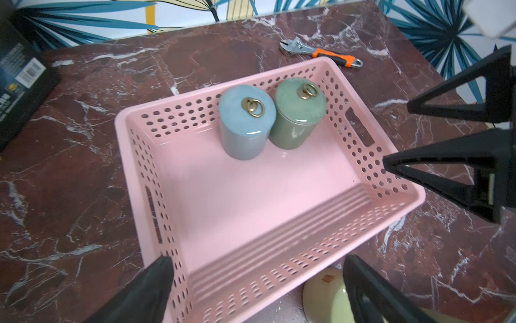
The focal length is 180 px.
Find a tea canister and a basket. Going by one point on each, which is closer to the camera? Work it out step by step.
Tea canister: at (246, 104), depth ≈ 23.6 cm
Basket: at (251, 223), depth ≈ 27.6 cm
Comparison: 23.6 < 27.6
Closer: tea canister
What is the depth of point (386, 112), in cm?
40.1
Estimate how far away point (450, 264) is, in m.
0.297
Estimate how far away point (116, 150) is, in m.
0.291
